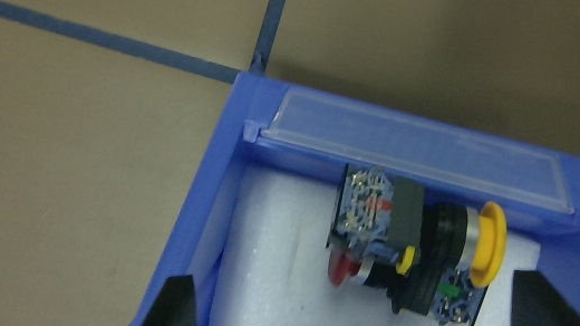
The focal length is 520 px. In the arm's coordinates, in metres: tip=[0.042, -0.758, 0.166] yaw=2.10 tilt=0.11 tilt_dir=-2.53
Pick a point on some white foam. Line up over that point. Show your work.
White foam: at (279, 313)
Going straight down, the gripper lands at: (339, 225)
Gap right in the image ≈ -0.032 m
Gap up in the image ≈ -0.062 m
Image right, in the arm's axes = (cos(yaw), sin(yaw)) = (cos(2.10), sin(2.10)) = (-0.505, 0.863)
Image up, in the arm's axes = (-sin(yaw), cos(yaw)) = (-0.863, -0.505)
Move = gap right * image right + gap up * image up = -0.032 * (-0.505, 0.863) + (-0.062) * (-0.863, -0.505) = (0.070, 0.004) m
Goal = tip + move = (0.042, -0.758) + (0.070, 0.004) = (0.112, -0.754) m
Distance to move = sqrt(0.070^2 + 0.004^2) = 0.070 m
Lined up before the move (within 0.02 m)? 0.070 >= 0.02, so no
